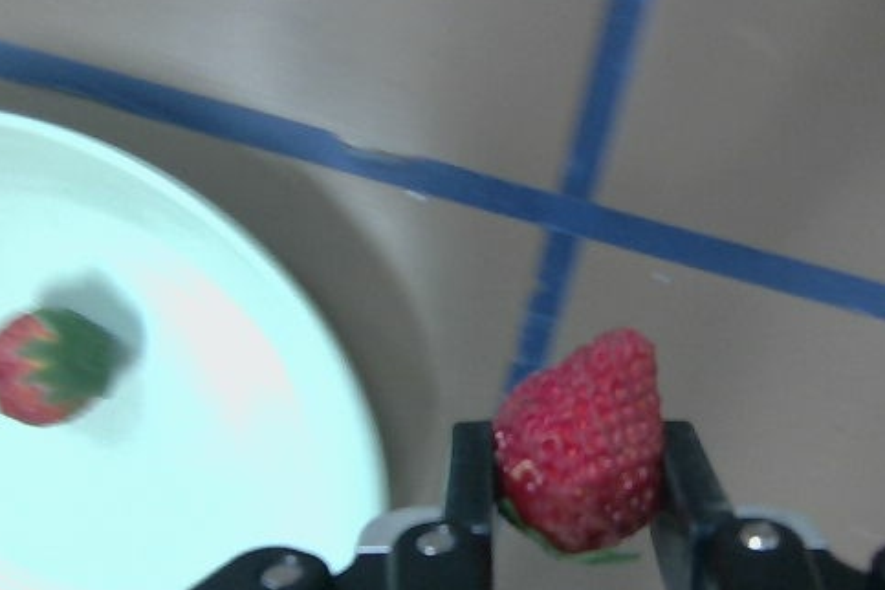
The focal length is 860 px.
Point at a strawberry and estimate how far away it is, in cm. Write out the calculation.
Location: (583, 438)
Edge pixels: (569, 354), (591, 553)
Size in the image = √((591 - 569)² + (553 - 354)²) = 200 px
True size ≈ 3.2 cm
Depth = focal length × true size / size in the image = 860 × 3.2 / 200 = 13.8 cm
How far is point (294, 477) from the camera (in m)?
0.25
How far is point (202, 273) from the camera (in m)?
0.23
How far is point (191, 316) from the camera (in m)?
0.24
